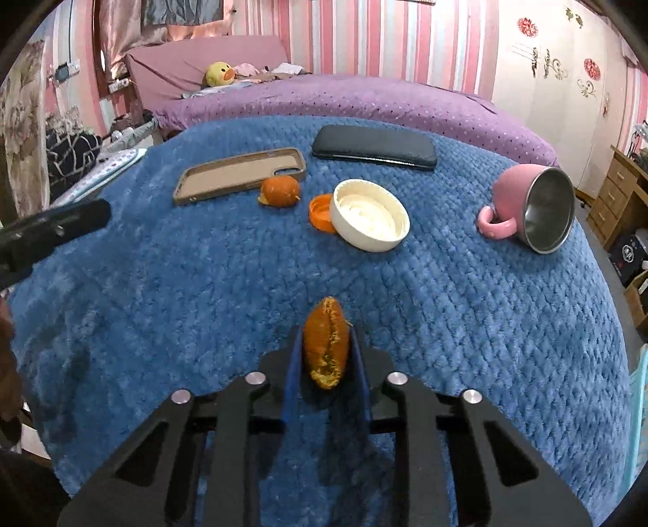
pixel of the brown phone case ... column 239, row 174
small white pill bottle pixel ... Small white pill bottle not visible
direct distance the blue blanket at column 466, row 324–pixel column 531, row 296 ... 69 mm
